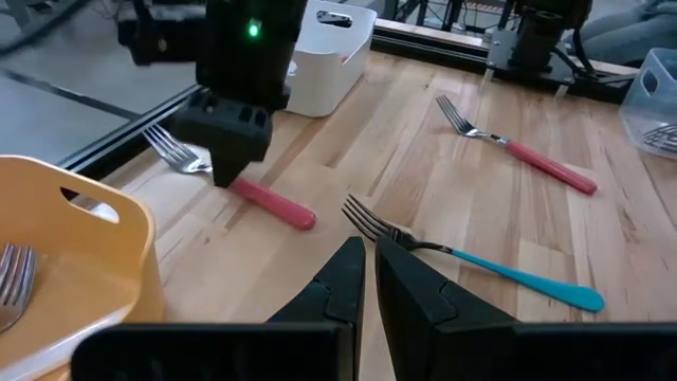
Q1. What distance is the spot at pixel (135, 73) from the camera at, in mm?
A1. Approx. 2390 mm

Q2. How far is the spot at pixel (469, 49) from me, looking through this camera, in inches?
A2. Approx. 23.0 in

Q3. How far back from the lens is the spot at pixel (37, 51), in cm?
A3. Approx. 253.2 cm

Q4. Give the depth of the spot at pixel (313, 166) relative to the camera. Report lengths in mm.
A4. Approx. 342 mm

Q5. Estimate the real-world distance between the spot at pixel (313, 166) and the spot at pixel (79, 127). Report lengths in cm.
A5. Approx. 210.7 cm

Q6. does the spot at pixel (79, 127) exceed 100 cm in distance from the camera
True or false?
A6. True

